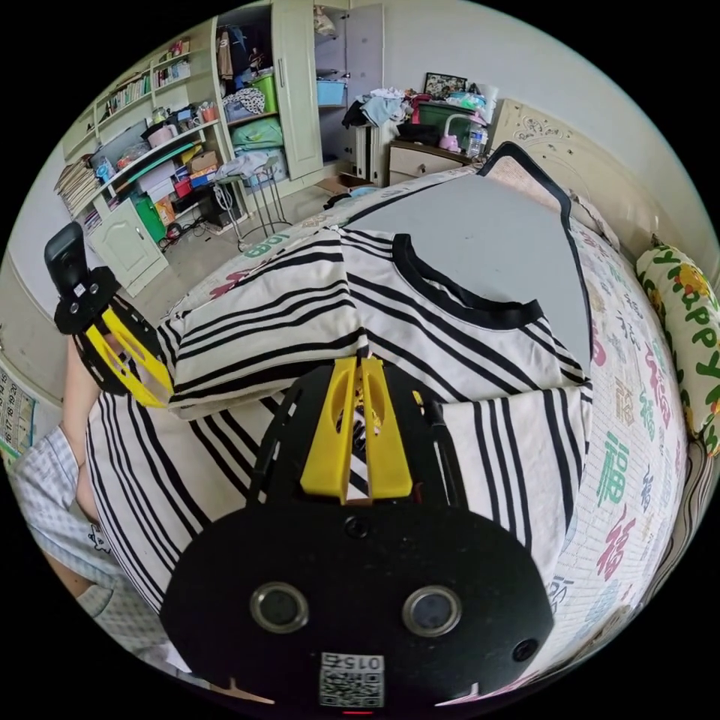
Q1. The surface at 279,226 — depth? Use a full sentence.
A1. The range from the camera to the surface at 279,226 is 126.8 centimeters.

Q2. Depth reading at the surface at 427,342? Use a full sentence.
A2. The surface at 427,342 has a depth from the camera of 19.8 centimeters.

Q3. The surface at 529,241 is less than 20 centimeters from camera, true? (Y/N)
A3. N

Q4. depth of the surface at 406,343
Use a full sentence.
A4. The image puts the surface at 406,343 at a depth of 19.7 centimeters.

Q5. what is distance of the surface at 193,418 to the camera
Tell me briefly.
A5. The surface at 193,418 sits 16.3 centimeters from the camera.

